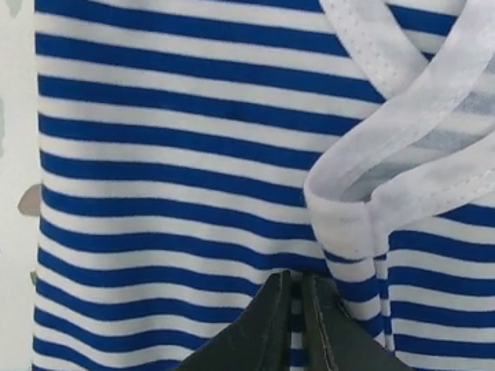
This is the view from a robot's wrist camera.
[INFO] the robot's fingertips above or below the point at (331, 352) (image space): above
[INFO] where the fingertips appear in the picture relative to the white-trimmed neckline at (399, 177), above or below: below
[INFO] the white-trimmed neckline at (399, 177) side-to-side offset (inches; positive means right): 1.0
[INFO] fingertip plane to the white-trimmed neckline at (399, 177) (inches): 0.4
